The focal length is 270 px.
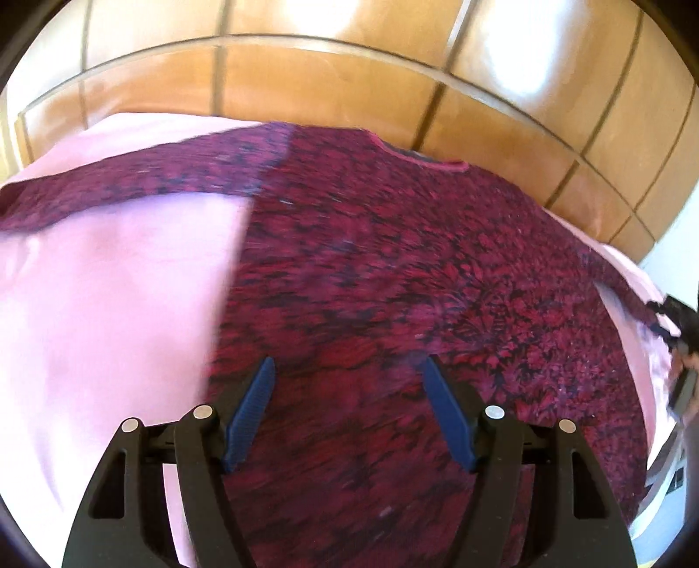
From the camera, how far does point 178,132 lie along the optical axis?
32.4 cm

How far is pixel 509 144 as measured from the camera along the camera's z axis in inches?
18.61

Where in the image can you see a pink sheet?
(109, 283)

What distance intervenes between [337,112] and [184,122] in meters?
0.30

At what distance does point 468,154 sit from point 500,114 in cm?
12.7

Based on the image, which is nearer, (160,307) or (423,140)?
(160,307)

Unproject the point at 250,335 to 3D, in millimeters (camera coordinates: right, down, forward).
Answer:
(-61, 27, 157)

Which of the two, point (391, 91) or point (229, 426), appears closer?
point (229, 426)

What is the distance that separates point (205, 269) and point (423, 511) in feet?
0.72

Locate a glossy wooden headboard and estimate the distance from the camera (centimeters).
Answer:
[350,87], 41.5 centimeters

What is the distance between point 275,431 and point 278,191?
0.21 meters

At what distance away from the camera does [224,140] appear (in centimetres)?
26.9

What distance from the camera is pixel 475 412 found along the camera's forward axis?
0.07m

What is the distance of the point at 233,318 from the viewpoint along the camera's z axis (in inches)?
6.35

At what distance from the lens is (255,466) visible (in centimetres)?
11.4

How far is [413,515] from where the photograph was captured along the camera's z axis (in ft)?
0.37

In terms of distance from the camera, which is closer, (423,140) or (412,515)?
(412,515)

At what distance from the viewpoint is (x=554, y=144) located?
17.33 inches

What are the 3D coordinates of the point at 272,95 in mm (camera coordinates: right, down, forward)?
(-157, -397, 426)
